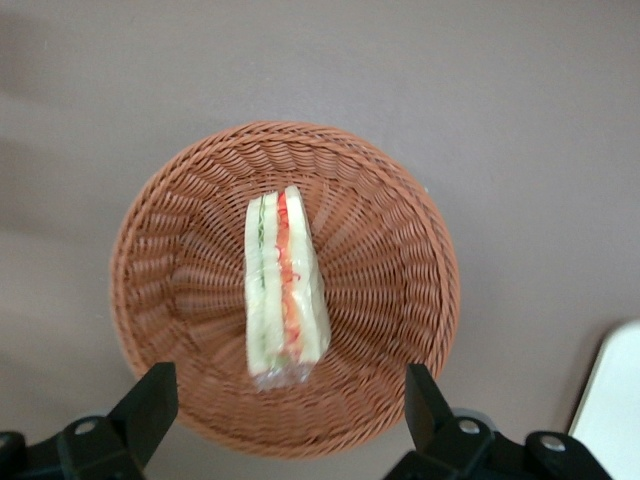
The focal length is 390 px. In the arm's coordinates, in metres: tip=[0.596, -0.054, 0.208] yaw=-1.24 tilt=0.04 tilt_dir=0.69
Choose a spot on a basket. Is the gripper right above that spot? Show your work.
Basket: at (400, 299)
Going straight down, the gripper lands at: (306, 301)
Gap right in the picture ≈ 0.082 m
Gap up in the picture ≈ -0.024 m
Picture right, in the arm's axes = (cos(yaw), sin(yaw)) = (cos(-1.24), sin(-1.24)) = (0.325, -0.946)
Picture up, in the arm's axes = (-sin(yaw), cos(yaw)) = (0.946, 0.325)
Move = gap right × picture right + gap up × picture up = 0.082 × (0.325, -0.946) + (-0.024) × (0.946, 0.325) = (0.004, -0.085) m
Goal = tip + move = (0.596, -0.054) + (0.004, -0.085) = (0.600, -0.139) m
Distance to move = √(0.004² + (-0.085)²) = 0.085 m
Lined up (within 0.02 m)? 0.085 ≥ 0.02, so no
